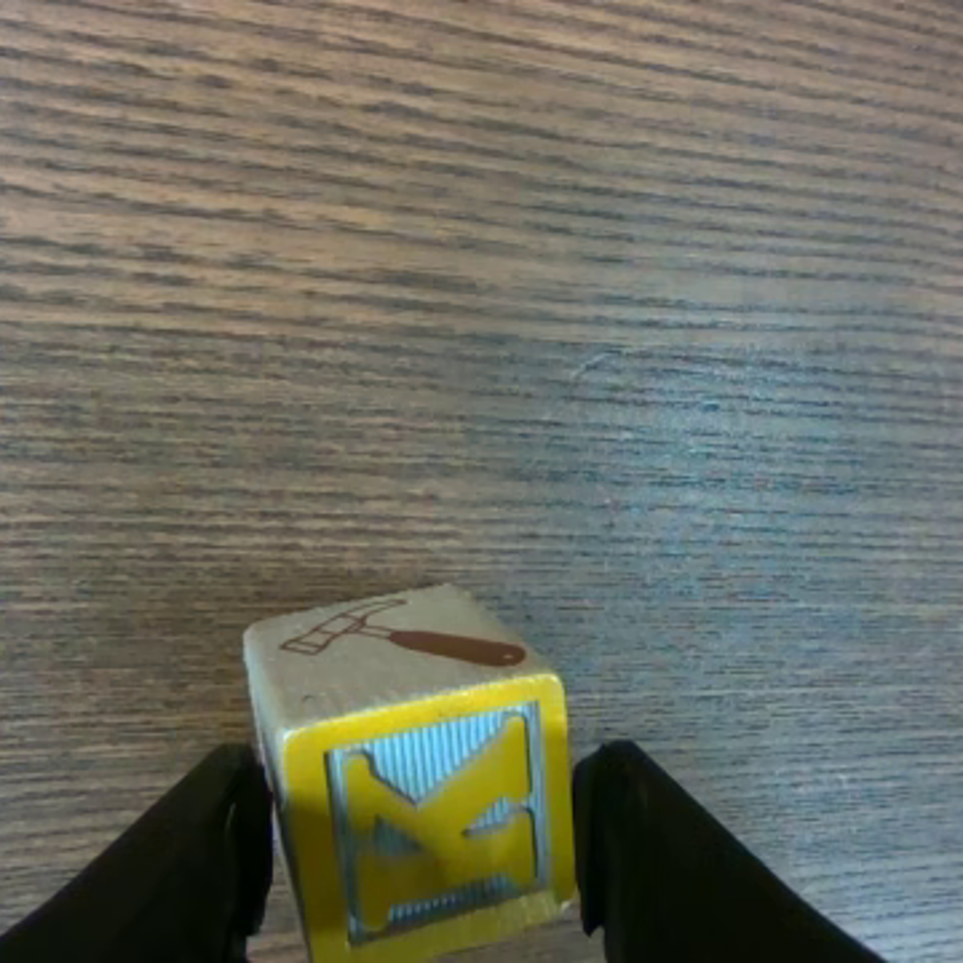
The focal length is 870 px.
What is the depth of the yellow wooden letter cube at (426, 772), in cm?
8.6
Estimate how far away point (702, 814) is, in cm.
7.5
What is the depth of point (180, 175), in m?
0.10
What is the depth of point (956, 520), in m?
0.14
